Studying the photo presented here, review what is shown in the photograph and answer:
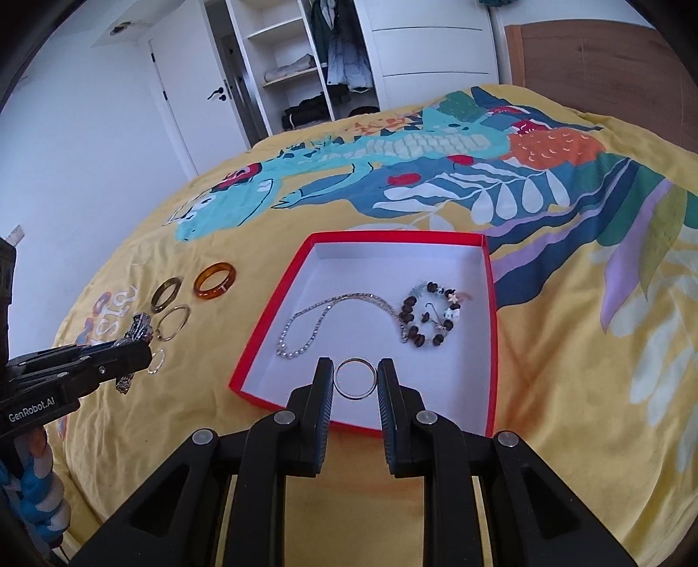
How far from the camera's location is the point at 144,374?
10.85 inches

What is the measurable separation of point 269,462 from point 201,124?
7.854 feet

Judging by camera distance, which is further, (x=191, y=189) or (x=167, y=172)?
(x=167, y=172)

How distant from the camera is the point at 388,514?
0.128m

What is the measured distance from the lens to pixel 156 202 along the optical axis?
168.3 cm

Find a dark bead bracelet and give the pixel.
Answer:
(430,314)

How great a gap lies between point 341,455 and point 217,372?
0.162 metres

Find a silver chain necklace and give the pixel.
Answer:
[331,305]

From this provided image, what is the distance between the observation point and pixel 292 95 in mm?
1453

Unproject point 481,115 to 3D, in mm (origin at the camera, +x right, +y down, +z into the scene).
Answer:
(394, -568, 628)

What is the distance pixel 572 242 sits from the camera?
0.241m

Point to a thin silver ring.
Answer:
(354,378)

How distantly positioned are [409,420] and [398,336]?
166 mm

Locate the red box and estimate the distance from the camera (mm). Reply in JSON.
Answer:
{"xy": [279, 300], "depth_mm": 270}

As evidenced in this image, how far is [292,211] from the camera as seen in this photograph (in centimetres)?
45.8

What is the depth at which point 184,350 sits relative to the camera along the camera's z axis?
29.2 centimetres

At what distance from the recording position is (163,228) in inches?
25.42

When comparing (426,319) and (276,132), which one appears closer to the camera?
(426,319)

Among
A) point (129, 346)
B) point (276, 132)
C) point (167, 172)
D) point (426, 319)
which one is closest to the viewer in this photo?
point (129, 346)

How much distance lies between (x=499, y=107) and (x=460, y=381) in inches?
33.41

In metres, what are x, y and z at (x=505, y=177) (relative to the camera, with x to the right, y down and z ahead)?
(0.265, -0.212, 0.387)
